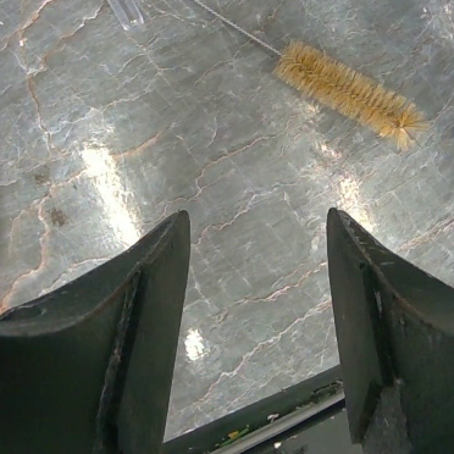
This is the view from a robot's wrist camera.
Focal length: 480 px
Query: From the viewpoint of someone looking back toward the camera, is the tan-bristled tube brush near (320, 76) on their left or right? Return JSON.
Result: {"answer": "left"}
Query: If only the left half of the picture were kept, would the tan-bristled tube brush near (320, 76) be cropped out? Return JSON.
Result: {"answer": "yes"}
